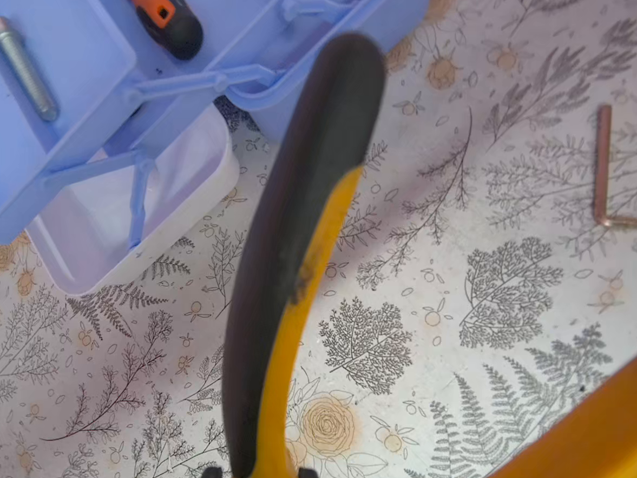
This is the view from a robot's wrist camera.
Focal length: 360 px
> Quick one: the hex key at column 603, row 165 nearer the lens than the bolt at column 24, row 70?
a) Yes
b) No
b) No
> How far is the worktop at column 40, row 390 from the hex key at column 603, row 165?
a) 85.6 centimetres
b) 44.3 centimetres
b) 44.3 centimetres
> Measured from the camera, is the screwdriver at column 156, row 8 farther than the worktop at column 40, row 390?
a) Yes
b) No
b) No
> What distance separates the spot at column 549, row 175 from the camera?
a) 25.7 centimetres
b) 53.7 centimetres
a) 25.7 centimetres
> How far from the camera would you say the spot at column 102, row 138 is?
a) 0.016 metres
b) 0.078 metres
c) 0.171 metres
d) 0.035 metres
c) 0.171 metres
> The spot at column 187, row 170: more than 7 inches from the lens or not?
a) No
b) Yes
b) Yes
